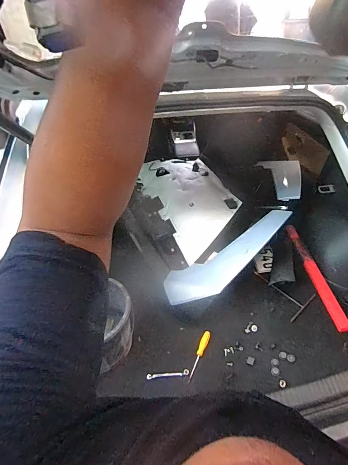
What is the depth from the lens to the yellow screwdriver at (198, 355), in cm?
104.3
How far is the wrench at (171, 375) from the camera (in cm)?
99.8
